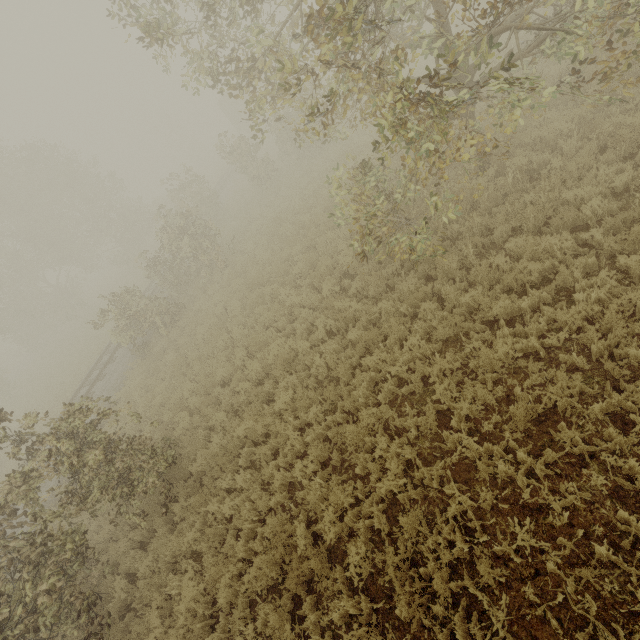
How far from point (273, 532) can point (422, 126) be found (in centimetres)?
788

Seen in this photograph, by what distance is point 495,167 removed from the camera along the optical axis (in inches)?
355

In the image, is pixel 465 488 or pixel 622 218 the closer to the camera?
pixel 465 488

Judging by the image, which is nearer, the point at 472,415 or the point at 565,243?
the point at 472,415

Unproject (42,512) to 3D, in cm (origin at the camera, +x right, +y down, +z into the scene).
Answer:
(-565, 392, 652)

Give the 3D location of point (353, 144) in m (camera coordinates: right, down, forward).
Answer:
(1.86, -9.75, 17.78)

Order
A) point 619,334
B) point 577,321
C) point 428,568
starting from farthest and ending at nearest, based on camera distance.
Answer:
point 577,321 → point 619,334 → point 428,568

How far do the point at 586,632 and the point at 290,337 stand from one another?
306 inches

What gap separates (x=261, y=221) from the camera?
17.8 m

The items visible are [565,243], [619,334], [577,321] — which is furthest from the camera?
[565,243]

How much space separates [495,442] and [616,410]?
5.68ft

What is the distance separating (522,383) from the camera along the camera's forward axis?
5688mm

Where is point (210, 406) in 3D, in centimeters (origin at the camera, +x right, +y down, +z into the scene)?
(-334, 264, 977)

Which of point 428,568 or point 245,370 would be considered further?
point 245,370

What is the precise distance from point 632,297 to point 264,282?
36.3ft

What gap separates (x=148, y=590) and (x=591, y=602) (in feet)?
28.0

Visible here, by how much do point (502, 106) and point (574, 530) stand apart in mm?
7785

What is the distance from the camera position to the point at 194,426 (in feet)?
33.4

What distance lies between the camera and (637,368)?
16.1ft

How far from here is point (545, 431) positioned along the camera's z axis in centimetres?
507

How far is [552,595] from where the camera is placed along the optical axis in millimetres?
4004

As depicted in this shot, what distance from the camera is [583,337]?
17.4 feet

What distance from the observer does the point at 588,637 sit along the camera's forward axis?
3600 millimetres
